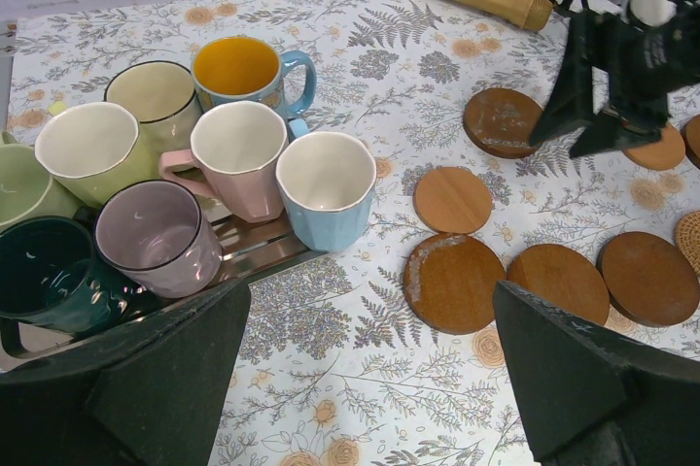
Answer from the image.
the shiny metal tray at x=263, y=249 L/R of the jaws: left
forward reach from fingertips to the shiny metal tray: 19.1cm
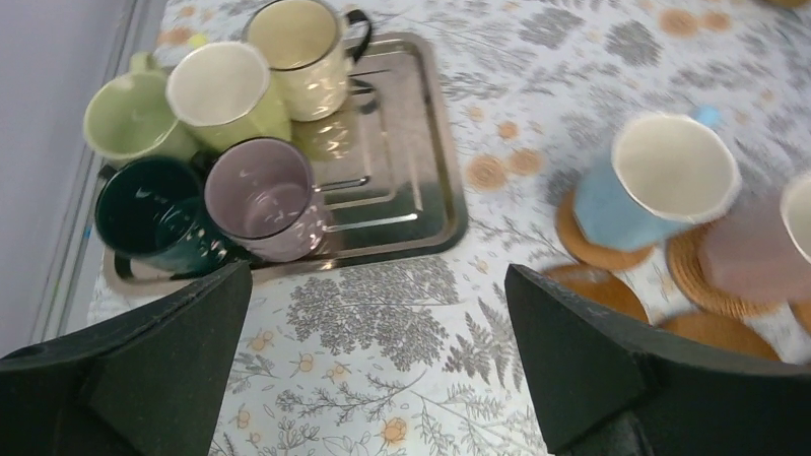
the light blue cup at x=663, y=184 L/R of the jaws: right
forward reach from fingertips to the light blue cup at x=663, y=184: 15.8cm
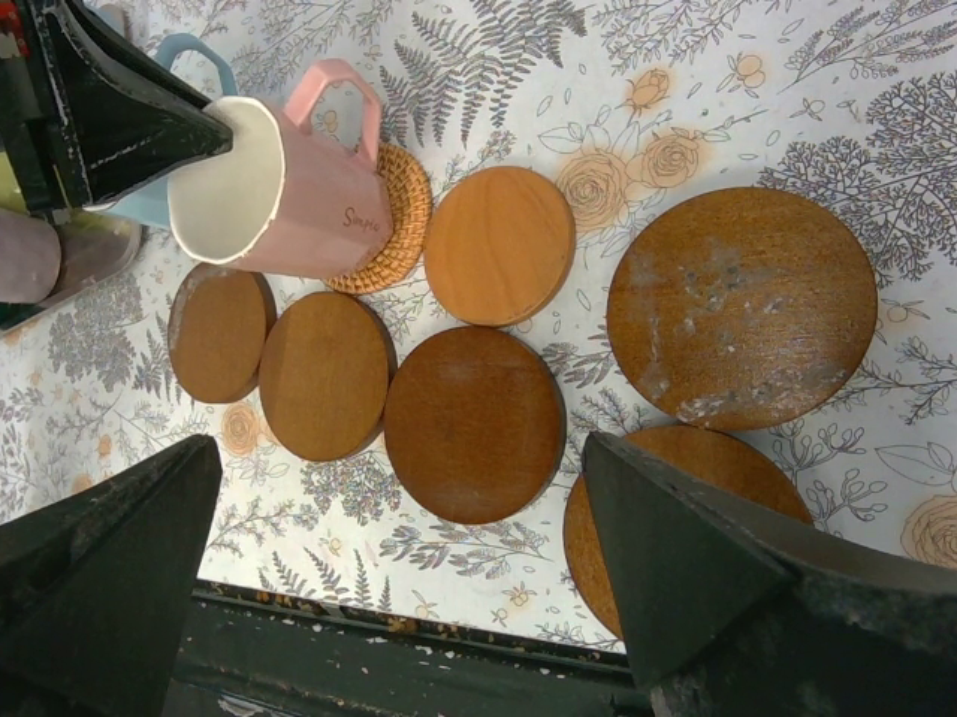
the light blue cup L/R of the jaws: left
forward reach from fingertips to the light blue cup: 24.1cm
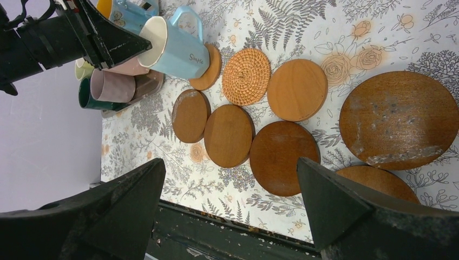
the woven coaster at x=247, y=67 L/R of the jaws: right
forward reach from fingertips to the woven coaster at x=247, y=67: 25.3cm
